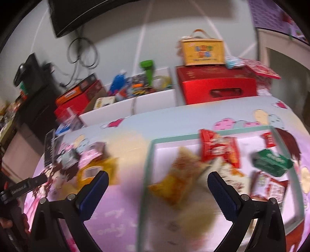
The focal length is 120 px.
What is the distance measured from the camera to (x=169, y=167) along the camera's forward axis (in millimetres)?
223

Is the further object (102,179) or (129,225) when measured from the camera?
(129,225)

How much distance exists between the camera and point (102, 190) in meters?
0.088

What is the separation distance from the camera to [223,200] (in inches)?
2.80

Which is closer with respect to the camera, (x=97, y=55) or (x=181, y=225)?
(x=181, y=225)

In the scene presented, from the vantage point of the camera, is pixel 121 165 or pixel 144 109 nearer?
pixel 121 165

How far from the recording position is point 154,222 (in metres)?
0.157

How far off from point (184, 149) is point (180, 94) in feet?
1.252

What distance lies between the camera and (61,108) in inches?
20.83

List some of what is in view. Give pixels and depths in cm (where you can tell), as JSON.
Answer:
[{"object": "yellow carton", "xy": [202, 50], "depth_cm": 40.8}, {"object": "green biscuit box", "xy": [271, 161]}, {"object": "orange-yellow bag", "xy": [177, 179], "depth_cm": 16.7}, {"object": "red packet", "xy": [218, 147], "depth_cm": 17.6}, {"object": "green-edged white tray", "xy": [149, 158], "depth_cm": 22.5}]

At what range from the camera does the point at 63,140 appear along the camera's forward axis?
41.3 centimetres

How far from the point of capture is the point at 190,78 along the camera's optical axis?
385 mm

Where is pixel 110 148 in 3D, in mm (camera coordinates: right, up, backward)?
(-126, -31, -301)

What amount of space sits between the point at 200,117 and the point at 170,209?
23.5 centimetres

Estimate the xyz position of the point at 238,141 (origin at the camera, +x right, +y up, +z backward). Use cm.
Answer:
(17.8, -1.0, -21.5)

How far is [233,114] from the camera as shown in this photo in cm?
27.5

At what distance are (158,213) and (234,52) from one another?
31.57 inches

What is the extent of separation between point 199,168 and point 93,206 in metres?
0.155
